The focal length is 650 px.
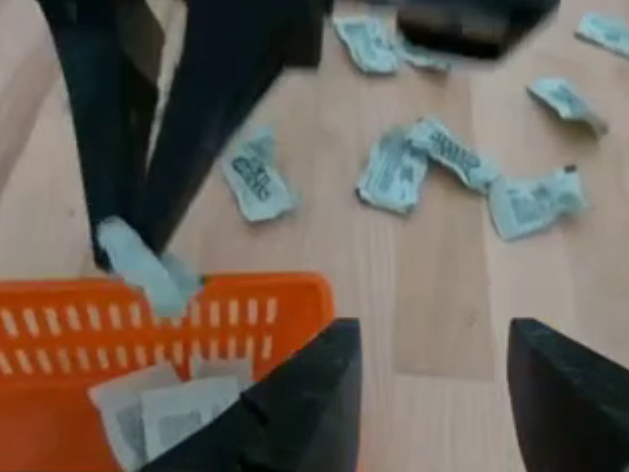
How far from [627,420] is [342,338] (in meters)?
0.04

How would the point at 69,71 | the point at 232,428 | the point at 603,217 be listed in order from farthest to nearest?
the point at 603,217
the point at 69,71
the point at 232,428

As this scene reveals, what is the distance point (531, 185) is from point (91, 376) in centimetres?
24.1

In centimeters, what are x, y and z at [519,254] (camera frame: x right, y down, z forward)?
(10.7, 0.9, 33.2)

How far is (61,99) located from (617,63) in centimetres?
36.2

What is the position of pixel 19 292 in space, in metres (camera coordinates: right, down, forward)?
(-0.097, 0.019, 0.224)

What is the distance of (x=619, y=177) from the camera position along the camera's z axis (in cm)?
37.6

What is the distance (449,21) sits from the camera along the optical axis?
0.18 m

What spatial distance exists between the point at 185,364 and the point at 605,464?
215mm

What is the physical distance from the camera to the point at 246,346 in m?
0.26

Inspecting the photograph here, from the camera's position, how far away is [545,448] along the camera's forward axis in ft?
0.28

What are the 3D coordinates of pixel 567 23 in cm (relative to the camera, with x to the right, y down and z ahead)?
(18.6, -15.6, 46.1)

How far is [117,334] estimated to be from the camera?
24.7 cm

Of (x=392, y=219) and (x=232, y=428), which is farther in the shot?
(x=392, y=219)

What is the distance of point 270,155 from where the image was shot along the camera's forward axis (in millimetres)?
339

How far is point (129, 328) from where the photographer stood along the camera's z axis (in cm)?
24.5

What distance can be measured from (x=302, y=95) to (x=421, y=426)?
0.655 ft

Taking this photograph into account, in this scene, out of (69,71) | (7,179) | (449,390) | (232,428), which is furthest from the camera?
(7,179)

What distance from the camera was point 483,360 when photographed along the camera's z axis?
294mm

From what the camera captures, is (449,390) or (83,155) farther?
(449,390)

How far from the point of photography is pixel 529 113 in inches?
15.65

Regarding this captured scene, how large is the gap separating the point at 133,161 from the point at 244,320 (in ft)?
0.34

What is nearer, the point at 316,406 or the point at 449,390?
the point at 316,406
